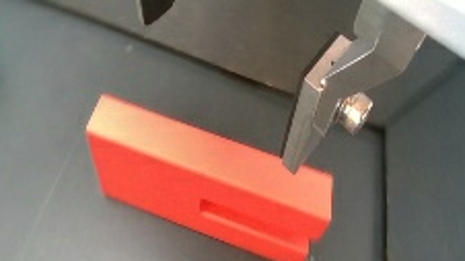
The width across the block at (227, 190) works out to 6.2 centimetres.
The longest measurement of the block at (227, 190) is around 14.9 centimetres.
